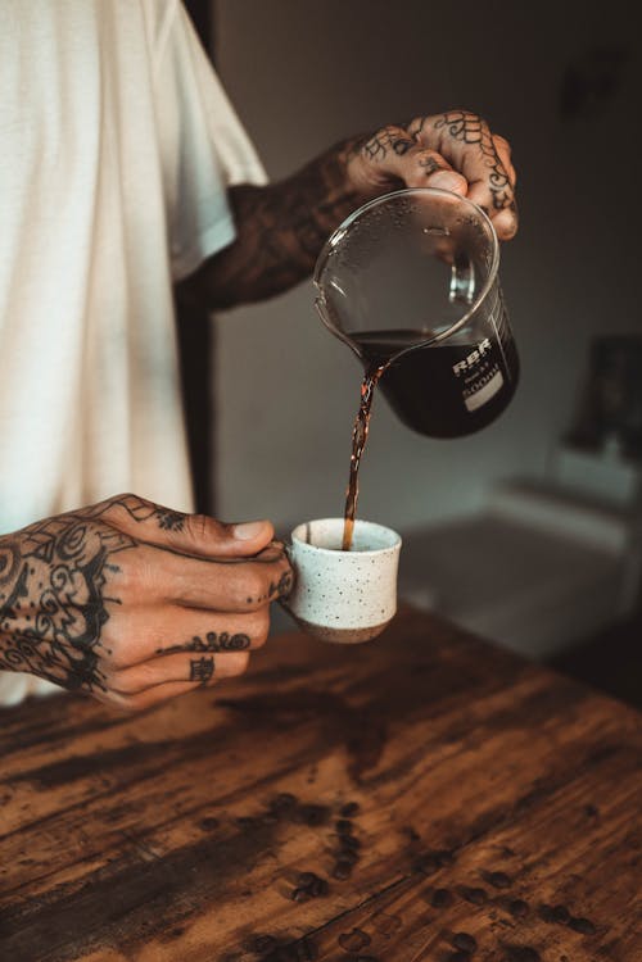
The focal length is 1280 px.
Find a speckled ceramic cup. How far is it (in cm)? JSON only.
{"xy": [343, 580], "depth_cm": 57.7}
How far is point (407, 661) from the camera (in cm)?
74.8
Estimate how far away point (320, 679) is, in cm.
71.9
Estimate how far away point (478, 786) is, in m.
0.617
